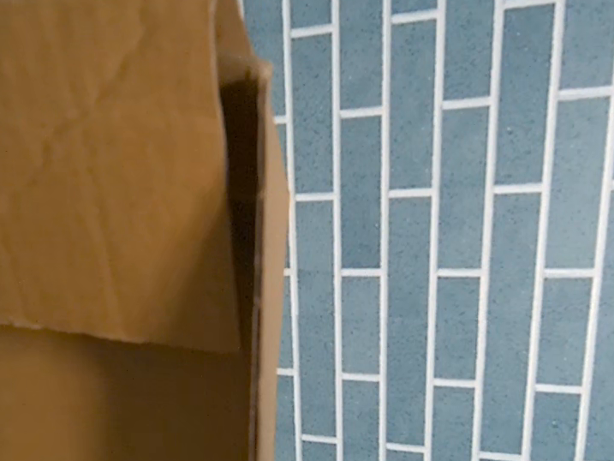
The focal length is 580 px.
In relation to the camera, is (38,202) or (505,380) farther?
(505,380)

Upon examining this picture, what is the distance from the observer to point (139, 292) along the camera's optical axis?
9.8cm

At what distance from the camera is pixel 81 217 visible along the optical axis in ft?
0.31

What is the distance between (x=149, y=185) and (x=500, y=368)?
474mm

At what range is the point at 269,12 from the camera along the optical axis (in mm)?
531

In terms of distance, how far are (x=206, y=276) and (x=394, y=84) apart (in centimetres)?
43.9

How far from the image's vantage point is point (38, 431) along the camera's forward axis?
112 millimetres

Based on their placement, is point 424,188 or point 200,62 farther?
point 424,188

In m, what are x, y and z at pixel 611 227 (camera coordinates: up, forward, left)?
(-0.002, 0.483, -0.232)

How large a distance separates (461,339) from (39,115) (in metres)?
0.47

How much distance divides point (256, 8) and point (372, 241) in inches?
8.30

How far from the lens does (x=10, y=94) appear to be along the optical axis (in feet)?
0.29

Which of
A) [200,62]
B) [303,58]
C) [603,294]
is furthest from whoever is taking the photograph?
[303,58]

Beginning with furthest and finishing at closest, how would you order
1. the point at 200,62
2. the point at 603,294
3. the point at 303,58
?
the point at 303,58, the point at 603,294, the point at 200,62

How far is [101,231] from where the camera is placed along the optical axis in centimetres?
9.5

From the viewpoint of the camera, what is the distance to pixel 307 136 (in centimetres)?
53.0

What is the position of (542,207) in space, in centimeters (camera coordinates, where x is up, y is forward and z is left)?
(1.2, 49.3, -18.3)

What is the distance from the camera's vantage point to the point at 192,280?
0.317ft

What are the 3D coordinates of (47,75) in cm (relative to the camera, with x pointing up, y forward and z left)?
(2.1, 8.6, 3.8)

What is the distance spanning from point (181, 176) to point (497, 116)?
0.44 meters

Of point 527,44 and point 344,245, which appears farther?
point 344,245

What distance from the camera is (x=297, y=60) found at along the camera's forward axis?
528 mm
